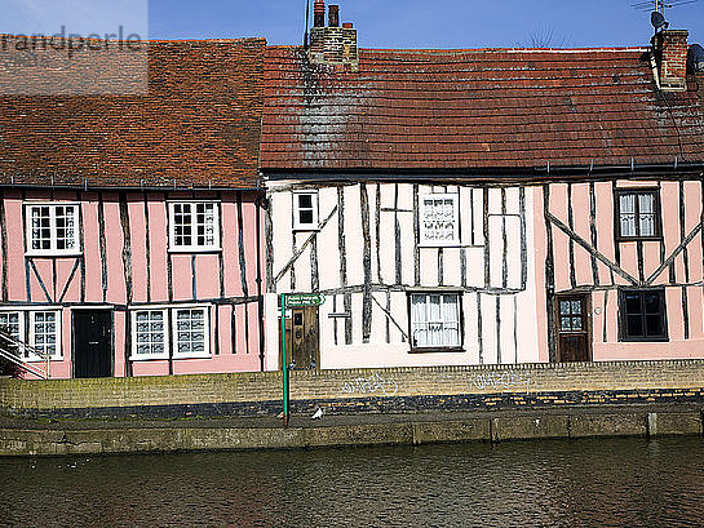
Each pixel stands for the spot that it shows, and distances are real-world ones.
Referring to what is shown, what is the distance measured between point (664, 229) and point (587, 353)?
355cm

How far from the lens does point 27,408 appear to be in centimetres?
1968

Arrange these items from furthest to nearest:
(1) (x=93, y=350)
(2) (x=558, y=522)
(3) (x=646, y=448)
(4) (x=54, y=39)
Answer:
(4) (x=54, y=39)
(1) (x=93, y=350)
(3) (x=646, y=448)
(2) (x=558, y=522)

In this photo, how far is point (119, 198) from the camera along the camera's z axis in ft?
77.2

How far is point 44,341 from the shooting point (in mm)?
23266

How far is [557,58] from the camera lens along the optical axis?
1070 inches

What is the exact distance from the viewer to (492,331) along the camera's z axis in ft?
79.0

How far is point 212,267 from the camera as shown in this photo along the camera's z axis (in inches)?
936

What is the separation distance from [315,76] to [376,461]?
12.4 metres

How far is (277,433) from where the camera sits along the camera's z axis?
1824 cm

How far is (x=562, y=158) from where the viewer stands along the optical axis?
80.4 feet

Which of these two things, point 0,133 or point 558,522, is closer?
point 558,522

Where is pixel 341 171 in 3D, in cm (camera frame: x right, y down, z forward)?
(-25, -223, 2397)

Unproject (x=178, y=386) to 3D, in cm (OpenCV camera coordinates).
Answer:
(-341, 242, 1970)

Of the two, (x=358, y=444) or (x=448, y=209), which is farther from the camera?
(x=448, y=209)

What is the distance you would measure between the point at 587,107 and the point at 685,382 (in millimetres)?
8310

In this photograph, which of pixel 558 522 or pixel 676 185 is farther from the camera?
pixel 676 185

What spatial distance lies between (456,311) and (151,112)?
9208 mm

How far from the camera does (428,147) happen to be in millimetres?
24647

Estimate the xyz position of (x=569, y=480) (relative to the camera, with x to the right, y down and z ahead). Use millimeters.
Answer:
(3306, 3307, 15287)

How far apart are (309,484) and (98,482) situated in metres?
3.36

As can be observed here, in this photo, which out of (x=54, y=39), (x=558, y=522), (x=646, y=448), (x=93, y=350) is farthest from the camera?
(x=54, y=39)

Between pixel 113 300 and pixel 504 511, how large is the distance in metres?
12.9
